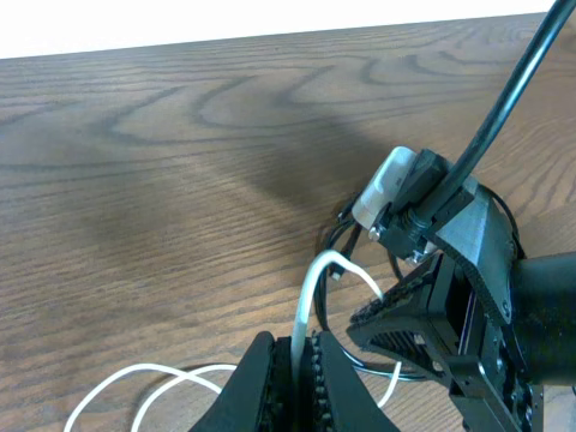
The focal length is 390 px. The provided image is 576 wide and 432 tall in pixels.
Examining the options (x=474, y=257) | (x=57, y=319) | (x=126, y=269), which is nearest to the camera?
(x=474, y=257)

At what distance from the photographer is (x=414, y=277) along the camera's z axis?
210 millimetres

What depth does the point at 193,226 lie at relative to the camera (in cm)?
36.0

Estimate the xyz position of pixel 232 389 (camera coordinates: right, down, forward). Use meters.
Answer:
(-0.009, 0.029, 0.066)

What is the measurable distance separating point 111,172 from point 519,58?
66.9 centimetres

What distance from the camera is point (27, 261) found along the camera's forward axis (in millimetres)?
308

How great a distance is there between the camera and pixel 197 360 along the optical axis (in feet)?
1.023

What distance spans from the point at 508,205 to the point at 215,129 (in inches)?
14.70

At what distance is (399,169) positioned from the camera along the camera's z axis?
0.164 meters

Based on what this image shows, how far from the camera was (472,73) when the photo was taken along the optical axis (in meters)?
0.593

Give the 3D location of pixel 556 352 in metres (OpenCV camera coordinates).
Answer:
(0.108, 0.055, 0.153)

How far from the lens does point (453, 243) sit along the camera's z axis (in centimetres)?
15.3

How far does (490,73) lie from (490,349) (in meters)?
0.583

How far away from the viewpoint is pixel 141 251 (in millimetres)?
337

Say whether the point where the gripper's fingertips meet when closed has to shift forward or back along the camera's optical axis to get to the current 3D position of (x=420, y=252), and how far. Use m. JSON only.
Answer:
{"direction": "forward", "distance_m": 0.068}

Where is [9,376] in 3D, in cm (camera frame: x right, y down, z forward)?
(-19.5, 11.2, 27.4)

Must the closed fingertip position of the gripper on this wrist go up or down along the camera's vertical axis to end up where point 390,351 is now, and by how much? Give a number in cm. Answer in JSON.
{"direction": "down", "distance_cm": 4.6}

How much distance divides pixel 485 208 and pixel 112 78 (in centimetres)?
38.1

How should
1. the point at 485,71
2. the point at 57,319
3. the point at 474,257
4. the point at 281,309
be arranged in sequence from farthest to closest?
the point at 485,71 > the point at 281,309 > the point at 57,319 > the point at 474,257

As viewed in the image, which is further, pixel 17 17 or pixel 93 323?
pixel 17 17

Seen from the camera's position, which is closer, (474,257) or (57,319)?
(474,257)

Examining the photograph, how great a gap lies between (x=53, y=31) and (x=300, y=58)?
0.892ft

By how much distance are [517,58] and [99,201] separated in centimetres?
68.7

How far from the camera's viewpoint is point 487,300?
0.157m

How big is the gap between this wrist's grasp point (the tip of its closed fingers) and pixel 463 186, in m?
0.104

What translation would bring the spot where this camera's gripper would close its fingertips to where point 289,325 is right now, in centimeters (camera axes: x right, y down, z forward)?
(0.1, 6.3, 24.9)

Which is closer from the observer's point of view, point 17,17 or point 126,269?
point 126,269
